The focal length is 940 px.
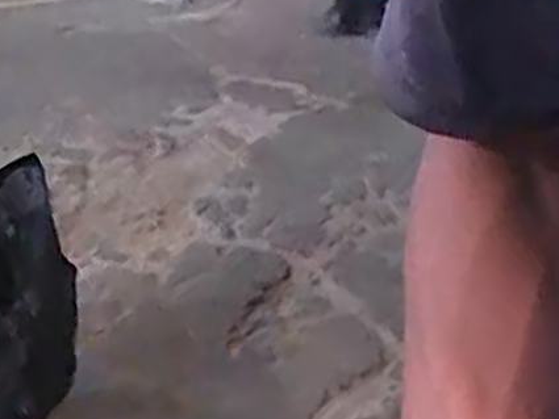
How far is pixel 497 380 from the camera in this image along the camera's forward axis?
1.182 ft

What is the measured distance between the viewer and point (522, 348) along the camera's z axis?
1.209ft

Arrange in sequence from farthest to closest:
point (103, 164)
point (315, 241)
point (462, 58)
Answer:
1. point (103, 164)
2. point (315, 241)
3. point (462, 58)

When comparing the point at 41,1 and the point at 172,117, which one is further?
the point at 41,1

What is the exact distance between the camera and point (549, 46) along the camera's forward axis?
1.063 ft

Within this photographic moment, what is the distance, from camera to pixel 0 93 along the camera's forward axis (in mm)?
1218

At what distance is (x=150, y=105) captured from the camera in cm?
112.6

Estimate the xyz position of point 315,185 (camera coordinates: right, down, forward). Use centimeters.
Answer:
(3.4, -2.3, 92.5)

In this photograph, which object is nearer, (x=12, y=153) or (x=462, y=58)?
(x=462, y=58)

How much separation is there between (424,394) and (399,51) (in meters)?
0.132

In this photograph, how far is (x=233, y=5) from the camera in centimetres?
146.3

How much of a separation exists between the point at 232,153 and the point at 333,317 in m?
0.331

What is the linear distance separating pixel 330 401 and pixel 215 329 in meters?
0.128

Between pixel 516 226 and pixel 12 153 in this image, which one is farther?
pixel 12 153

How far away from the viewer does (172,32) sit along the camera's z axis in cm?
139.6

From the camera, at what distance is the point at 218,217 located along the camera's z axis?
89.5 cm

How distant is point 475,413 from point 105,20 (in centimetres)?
121.8

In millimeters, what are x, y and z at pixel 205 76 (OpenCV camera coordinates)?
(-97, -176, 1235)

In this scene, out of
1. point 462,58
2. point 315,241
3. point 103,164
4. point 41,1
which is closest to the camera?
point 462,58

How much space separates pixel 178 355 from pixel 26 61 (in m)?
0.785

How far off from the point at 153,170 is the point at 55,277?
0.433m

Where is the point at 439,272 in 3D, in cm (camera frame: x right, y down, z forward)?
(6.5, 2.6, 39.0)

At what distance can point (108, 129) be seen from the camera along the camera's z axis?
1.080 metres
